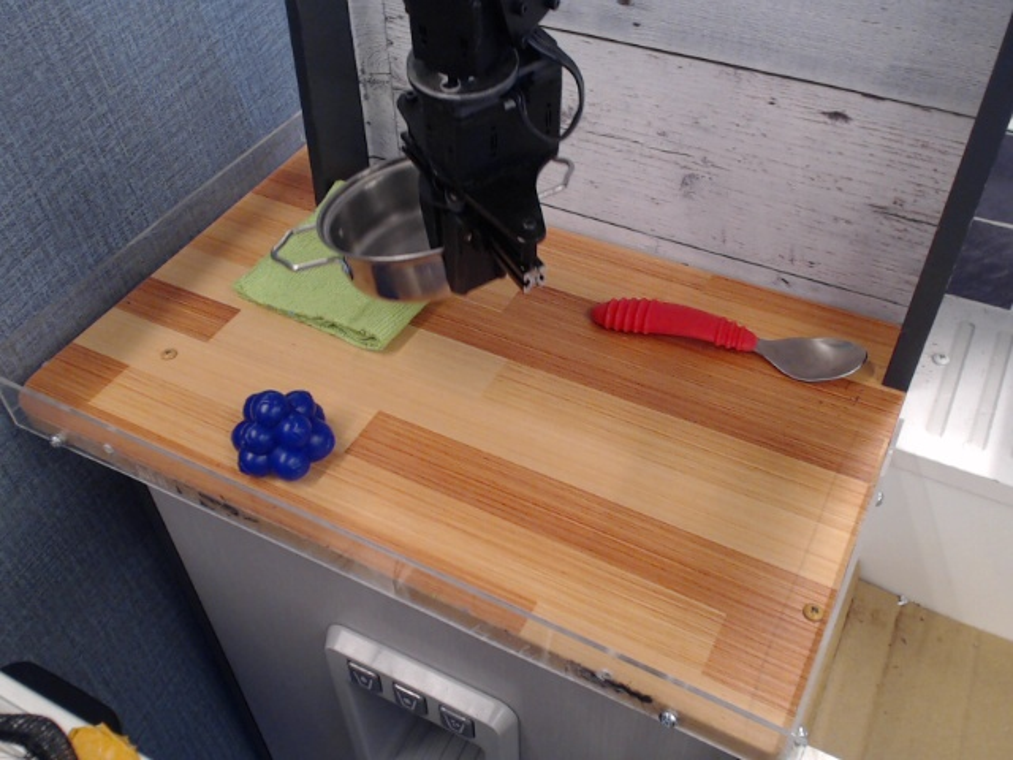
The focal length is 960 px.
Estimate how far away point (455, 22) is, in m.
0.319
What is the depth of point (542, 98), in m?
0.359
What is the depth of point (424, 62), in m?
0.338
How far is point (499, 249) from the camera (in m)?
0.379
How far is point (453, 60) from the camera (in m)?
0.331
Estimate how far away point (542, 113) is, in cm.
36.5
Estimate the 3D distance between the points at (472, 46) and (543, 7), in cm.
3.3
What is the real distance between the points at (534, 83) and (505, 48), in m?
0.018
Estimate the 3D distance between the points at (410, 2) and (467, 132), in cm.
4.9
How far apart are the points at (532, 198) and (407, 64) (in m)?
0.067
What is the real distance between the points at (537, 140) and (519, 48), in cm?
4.8
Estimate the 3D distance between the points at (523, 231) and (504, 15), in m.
0.077
